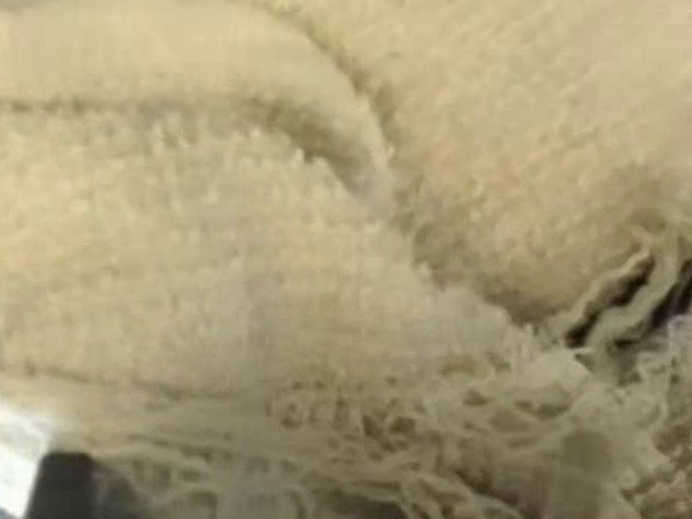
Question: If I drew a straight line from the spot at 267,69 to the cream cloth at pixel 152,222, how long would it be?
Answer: 29 millimetres.

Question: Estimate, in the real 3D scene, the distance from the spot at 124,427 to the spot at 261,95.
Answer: 52 millimetres.

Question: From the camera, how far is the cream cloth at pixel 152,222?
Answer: 154 millimetres.

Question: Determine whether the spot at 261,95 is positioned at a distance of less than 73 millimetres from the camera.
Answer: No.

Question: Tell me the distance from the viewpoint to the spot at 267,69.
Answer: 165 millimetres.

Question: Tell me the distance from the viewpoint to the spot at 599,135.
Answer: 184 millimetres.

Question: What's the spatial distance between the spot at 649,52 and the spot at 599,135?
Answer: 15 millimetres.

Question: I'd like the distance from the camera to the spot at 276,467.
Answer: 161 millimetres.

